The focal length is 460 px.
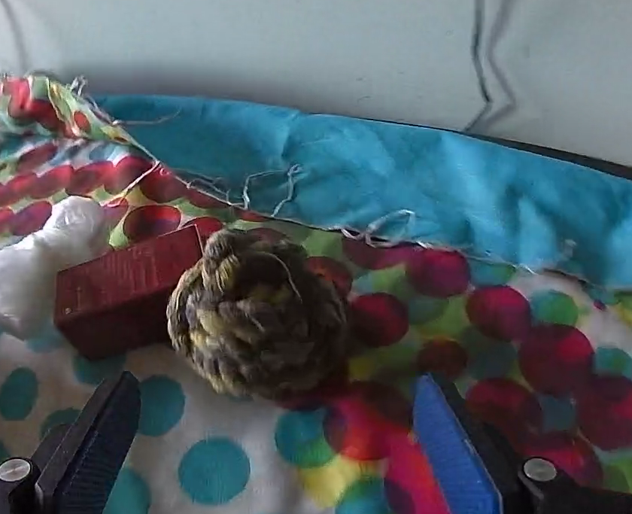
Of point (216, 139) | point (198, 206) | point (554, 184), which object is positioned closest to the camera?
point (554, 184)

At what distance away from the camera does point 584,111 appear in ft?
0.722

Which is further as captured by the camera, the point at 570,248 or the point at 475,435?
the point at 570,248

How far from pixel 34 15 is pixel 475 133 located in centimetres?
33.7

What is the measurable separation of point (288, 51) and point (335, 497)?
235mm

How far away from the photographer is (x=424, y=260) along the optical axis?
19.0 cm

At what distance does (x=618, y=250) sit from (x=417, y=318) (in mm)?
104

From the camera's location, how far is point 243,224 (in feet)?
0.703

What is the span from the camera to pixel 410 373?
0.513 ft

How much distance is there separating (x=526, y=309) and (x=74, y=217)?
0.618ft

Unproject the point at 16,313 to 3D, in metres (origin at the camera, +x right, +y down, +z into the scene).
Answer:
(-0.113, 0.022, 0.149)

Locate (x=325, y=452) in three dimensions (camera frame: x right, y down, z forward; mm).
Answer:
(4, 63, 140)

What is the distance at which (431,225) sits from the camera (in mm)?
200

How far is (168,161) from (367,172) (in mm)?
100

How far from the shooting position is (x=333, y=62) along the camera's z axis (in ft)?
0.835

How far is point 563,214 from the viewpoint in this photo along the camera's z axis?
7.58 inches

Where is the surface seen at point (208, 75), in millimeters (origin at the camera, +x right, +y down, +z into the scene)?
(-70, -121, 286)

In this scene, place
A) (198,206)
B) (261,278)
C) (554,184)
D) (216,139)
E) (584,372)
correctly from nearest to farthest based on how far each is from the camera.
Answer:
(261,278)
(584,372)
(554,184)
(198,206)
(216,139)

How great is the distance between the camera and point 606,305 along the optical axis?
0.540 ft

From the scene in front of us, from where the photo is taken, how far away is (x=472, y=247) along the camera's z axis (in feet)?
0.626

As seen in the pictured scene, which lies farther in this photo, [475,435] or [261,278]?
[261,278]

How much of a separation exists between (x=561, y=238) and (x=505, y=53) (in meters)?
0.104
